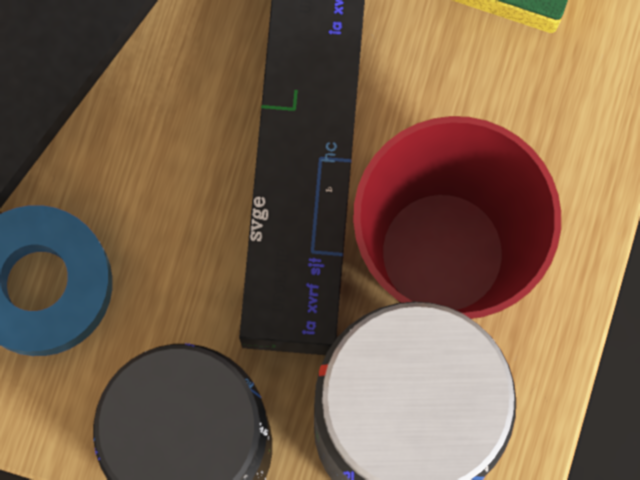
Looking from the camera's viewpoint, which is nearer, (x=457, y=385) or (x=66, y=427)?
(x=457, y=385)

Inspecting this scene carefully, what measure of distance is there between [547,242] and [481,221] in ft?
0.28

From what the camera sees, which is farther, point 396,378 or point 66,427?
point 66,427

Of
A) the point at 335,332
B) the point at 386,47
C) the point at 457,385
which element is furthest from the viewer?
the point at 386,47

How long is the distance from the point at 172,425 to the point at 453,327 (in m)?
0.12

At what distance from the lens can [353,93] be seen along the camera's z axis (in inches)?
31.09

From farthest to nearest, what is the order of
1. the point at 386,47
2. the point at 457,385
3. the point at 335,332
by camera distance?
the point at 386,47 > the point at 335,332 > the point at 457,385

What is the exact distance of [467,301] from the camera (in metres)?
0.81

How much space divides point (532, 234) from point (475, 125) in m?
0.06

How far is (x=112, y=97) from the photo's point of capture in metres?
0.83

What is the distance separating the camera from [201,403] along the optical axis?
0.68m

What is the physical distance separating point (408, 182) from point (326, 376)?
0.16 meters

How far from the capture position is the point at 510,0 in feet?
2.66

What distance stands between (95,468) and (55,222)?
0.387 feet

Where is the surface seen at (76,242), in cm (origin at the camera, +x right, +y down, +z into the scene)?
(-11.5, 0.1, 79.5)

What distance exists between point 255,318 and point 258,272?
0.02 m

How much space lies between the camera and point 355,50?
0.79 m

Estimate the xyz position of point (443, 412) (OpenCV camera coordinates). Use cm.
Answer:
(4.8, 6.6, 64.6)

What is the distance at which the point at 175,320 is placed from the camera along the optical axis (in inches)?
31.80

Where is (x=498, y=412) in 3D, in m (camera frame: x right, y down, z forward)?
(0.069, 0.066, 0.646)

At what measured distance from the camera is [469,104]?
82.9cm

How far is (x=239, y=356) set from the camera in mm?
805
